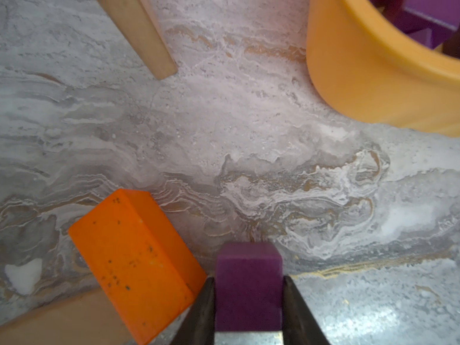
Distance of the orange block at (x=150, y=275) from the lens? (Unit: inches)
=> 3.4 inches.
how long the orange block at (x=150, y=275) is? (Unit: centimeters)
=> 5.8 centimeters.
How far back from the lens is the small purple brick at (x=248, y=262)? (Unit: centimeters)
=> 8.7 centimeters.
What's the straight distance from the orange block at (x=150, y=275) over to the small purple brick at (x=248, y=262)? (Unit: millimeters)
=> 43 millimeters.
